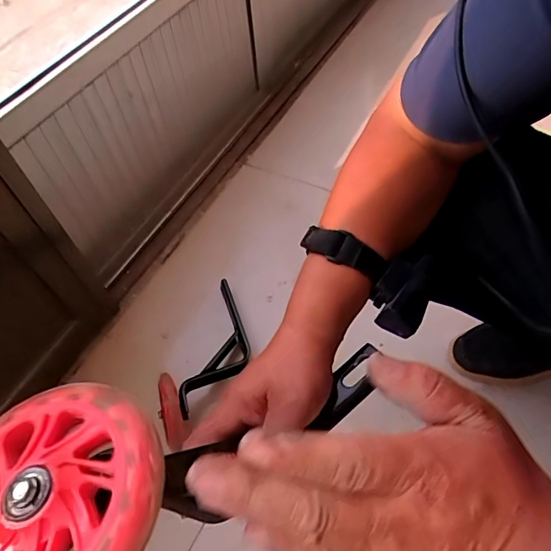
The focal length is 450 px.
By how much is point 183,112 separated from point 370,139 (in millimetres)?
731

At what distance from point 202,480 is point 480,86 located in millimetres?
289

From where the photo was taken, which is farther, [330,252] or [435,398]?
[330,252]

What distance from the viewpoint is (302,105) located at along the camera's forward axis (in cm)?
106.6

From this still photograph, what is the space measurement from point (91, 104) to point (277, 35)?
48.9 cm

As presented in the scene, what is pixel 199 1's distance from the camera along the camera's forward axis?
73.9 cm

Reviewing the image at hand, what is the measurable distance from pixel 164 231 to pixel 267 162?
0.292 meters

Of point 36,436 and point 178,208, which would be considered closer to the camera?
point 36,436

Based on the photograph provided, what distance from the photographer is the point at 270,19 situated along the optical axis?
944 mm

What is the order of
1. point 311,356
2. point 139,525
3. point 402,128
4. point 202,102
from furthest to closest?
point 202,102 > point 402,128 > point 311,356 > point 139,525

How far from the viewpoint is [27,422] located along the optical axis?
8.74 inches

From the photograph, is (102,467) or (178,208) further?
(178,208)

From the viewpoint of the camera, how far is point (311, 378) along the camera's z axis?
31.4 centimetres

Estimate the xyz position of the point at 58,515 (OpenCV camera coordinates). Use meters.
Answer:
(-0.091, 0.101, 0.187)

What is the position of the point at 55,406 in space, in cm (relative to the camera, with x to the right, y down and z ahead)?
(-11.0, 6.5, 22.3)

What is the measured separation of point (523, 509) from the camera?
0.641 ft

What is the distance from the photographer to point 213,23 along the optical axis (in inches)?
32.54

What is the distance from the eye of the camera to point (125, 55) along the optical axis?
2.259ft

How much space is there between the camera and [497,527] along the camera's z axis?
0.193m

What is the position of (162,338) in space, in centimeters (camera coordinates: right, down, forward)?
(-19.8, 11.0, 77.6)

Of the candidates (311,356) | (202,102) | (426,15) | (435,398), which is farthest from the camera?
(426,15)

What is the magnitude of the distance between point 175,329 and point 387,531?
2.129 feet

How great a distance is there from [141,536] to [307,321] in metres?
0.188
